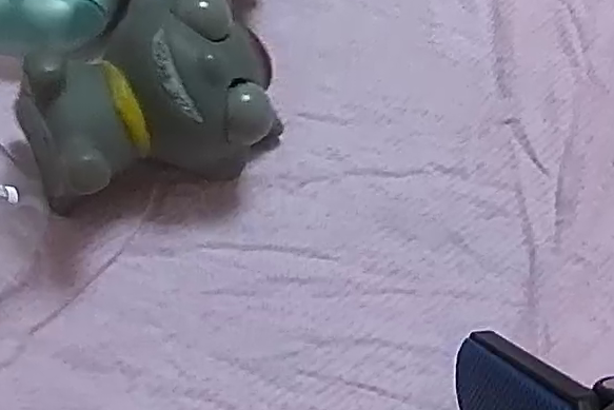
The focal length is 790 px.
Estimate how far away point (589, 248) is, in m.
0.220
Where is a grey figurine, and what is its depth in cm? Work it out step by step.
Pixel: (177, 86)
Edges: (17, 115), (270, 66)
Size in the image = sqrt((270 - 17)^2 + (115 - 66)^2) = 258 px
Physical size ≈ 7.0 cm
Depth = focal length * physical size / size in the image = 790 * 7.0 / 258 = 21.4 cm
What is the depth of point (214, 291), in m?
0.210
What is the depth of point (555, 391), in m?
0.097
